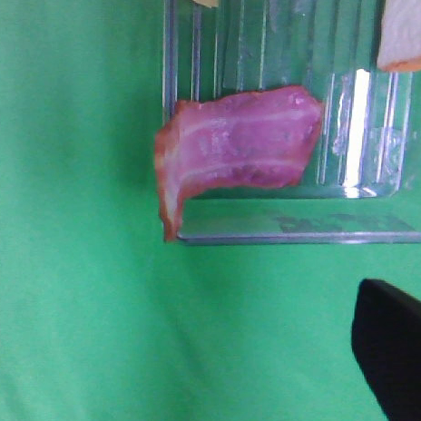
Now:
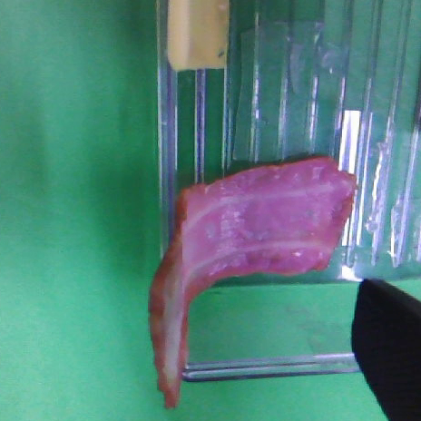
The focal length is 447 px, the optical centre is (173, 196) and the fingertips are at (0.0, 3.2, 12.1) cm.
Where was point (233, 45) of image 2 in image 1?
out of view
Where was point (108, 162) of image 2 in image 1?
[120, 85]
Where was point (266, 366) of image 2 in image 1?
[246, 238]
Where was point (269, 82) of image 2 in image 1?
[253, 22]
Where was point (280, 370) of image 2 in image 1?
[257, 240]
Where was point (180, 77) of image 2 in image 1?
[180, 15]
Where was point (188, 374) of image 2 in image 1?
[183, 239]
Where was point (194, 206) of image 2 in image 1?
[190, 118]
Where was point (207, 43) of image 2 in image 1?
out of view
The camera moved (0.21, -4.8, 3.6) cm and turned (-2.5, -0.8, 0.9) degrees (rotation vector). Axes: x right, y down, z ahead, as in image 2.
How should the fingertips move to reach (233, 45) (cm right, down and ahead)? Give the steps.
Same point in image 1: out of view, so can't triangulate
Estimated depth: about 16.7 cm
Right of the camera = (x - centre x) * depth / focal length = (233 - 173) * 16.7 / 447 = 2.2 cm
Down from the camera = (y - centre y) * depth / focal length = (45 - 196) * 16.7 / 447 = -5.6 cm
From the fingertips = (right, down, depth) - fingertips = (2.2, -5.6, 16.7) - (0.0, 3.2, 12.1) = (2.2, -8.8, 4.6) cm
Is that point where the fingertips would close? no
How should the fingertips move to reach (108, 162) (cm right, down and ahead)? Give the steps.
Same point in image 1: (120, 85)
Lens distortion: small
Without the rotation = (120, 85) rotated by (2.5, 0.8, -0.9) degrees = (124, 65)
Parallax in y = 65 - 162 = -97 px
Pixels from centre = 65 - 196 = -131 px
Depth = (focal length * move down - pixels from centre * move ahead) / parallax = (447 * (-4.8) - (-131) * 3.6) / (-97) = (-2145.6 - (-471.6)) / (-97) = -1674 / (-97) = 17.3 cm
Right of the camera = (x - centre x) * depth / focal length = (108 - 173) * 17.3 / 447 = -2.5 cm
Down from the camera = (y - centre y) * depth / focal length = (162 - 196) * 17.3 / 447 = -1.3 cm
From the fingertips = (right, down, depth) - fingertips = (-2.5, -1.3, 17.3) - (0.0, 3.2, 12.1) = (-2.5, -4.5, 5.2) cm
Is that point where the fingertips would close? no
